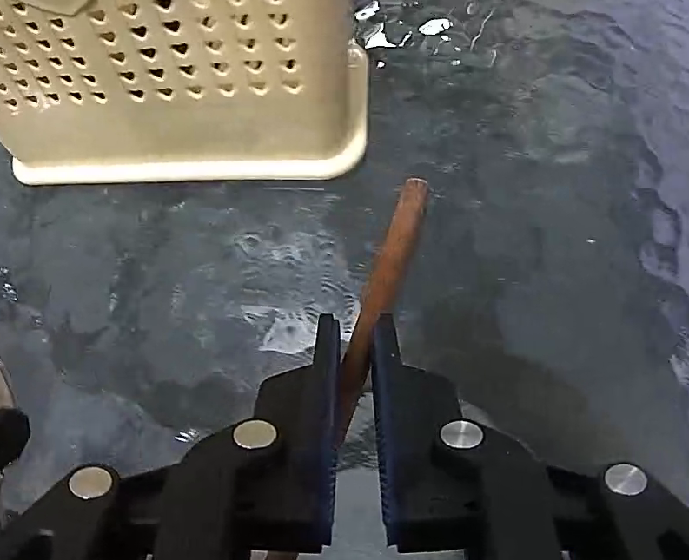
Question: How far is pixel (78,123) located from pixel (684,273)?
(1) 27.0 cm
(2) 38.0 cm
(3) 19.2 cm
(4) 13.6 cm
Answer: (3)

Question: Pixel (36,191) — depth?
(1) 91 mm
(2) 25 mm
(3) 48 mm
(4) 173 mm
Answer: (4)

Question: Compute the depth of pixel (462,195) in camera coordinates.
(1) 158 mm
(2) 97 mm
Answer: (1)

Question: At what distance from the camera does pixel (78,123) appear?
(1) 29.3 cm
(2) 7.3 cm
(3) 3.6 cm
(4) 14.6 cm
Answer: (4)

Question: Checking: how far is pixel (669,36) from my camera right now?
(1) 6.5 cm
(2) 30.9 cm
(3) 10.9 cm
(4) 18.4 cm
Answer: (4)

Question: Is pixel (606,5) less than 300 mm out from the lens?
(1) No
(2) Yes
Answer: (2)

